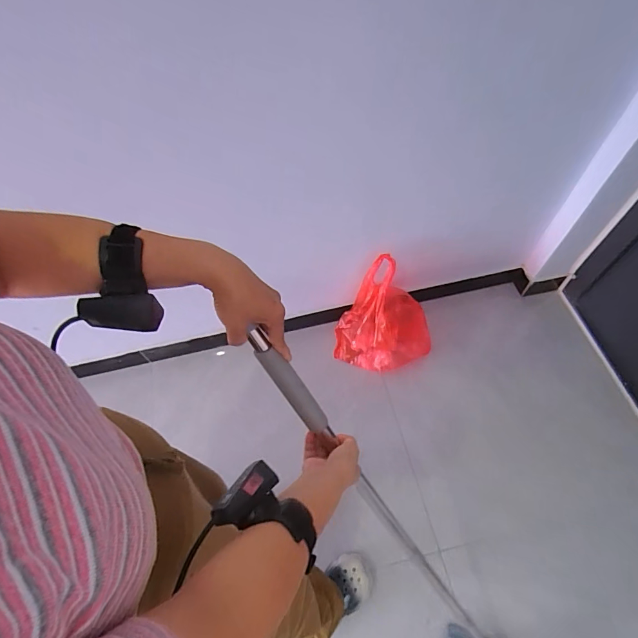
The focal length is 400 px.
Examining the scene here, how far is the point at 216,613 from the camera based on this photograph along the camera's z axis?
29.5 cm

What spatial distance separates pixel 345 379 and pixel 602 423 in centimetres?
82.4

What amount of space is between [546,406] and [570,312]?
0.335 meters

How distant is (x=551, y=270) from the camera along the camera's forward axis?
1384 mm

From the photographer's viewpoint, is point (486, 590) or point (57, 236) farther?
point (486, 590)

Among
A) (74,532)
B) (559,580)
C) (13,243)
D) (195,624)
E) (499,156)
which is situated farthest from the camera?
(559,580)

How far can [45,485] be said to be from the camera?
0.707 ft

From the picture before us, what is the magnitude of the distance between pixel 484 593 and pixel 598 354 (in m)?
0.888

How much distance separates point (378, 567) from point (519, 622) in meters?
0.505

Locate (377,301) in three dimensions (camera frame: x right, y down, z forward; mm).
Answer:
(183, -53, 1247)

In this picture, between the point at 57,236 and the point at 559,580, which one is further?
the point at 559,580

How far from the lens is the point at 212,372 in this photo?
4.556 feet

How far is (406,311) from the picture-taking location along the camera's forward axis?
128.0 cm

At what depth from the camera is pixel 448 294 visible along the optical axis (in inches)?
58.69

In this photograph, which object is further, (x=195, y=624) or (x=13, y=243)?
(x=13, y=243)

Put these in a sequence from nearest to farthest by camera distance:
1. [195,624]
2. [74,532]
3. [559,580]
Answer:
[74,532]
[195,624]
[559,580]

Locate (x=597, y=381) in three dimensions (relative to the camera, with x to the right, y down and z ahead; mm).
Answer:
(895, 202, 1279)

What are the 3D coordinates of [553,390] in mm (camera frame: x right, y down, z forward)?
(792, 240, 1344)

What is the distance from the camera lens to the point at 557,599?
125.1 cm

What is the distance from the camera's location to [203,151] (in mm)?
964

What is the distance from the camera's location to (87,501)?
0.220 metres

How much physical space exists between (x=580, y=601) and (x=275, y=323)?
1.440 m

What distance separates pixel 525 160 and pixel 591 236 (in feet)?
1.234
